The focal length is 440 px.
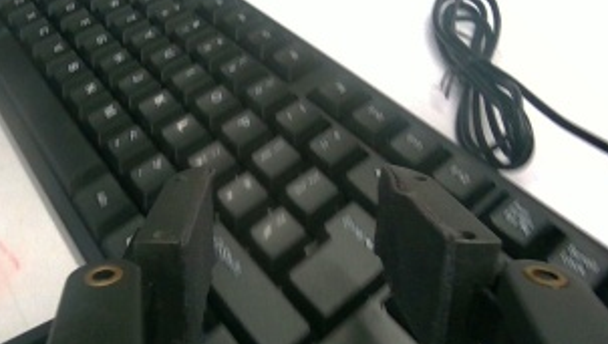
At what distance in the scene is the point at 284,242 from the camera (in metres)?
0.137

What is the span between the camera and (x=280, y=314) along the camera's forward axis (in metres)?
0.125

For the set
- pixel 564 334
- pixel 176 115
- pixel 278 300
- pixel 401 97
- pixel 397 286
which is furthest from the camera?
pixel 401 97

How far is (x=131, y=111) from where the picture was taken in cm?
17.7

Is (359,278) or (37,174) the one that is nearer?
(359,278)

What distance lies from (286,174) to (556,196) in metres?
0.104

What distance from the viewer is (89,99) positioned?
176 mm

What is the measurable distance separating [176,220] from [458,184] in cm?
10.3

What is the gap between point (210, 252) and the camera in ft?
0.304

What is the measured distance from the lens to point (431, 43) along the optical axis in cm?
23.4

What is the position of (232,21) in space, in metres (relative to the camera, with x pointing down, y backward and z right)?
(-0.071, -0.205, -0.034)

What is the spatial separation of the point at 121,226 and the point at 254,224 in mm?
45

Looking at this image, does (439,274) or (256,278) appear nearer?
(439,274)

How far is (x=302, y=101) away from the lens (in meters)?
0.173

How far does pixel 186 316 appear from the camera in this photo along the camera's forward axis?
2.85 inches

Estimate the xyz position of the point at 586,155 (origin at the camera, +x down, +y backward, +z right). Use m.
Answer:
(-0.006, -0.189, 0.113)

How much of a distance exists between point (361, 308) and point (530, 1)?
0.710 ft

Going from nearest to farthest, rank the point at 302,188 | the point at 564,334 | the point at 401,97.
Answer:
1. the point at 564,334
2. the point at 302,188
3. the point at 401,97

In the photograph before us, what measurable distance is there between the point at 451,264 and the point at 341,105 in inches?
4.20

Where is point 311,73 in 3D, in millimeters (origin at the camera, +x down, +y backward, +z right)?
(-42, -189, 3)

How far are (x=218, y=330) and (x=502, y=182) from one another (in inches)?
4.12

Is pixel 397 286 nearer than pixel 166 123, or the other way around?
pixel 397 286

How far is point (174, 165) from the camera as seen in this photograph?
161 mm
